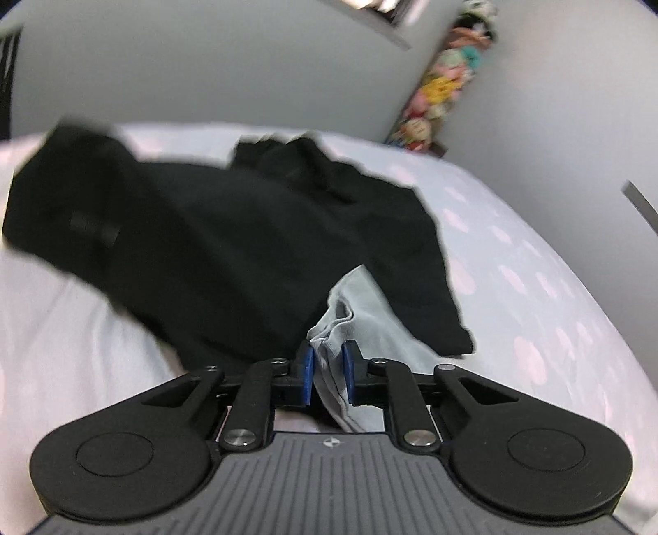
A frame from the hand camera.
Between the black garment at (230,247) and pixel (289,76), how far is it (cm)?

131.6 centimeters

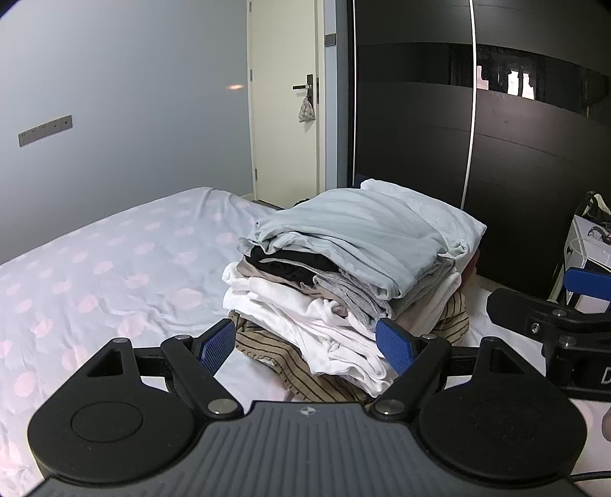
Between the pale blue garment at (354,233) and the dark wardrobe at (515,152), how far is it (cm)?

137.2 centimeters

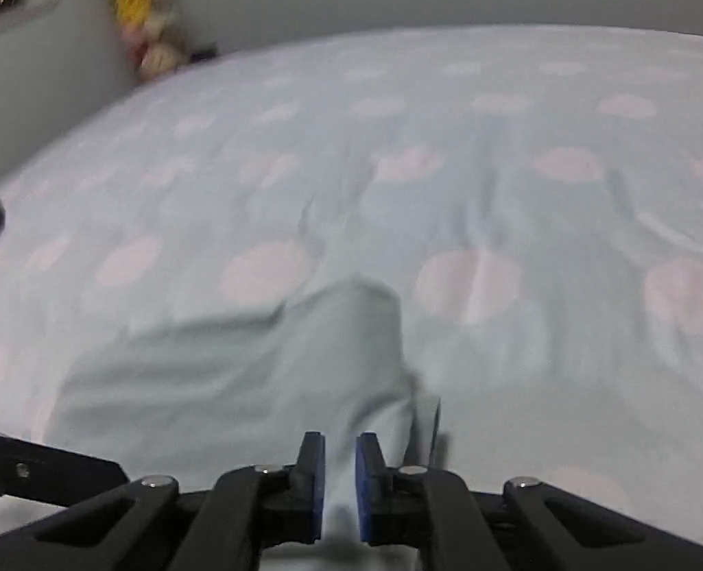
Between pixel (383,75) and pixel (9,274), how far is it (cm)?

59.5 centimeters

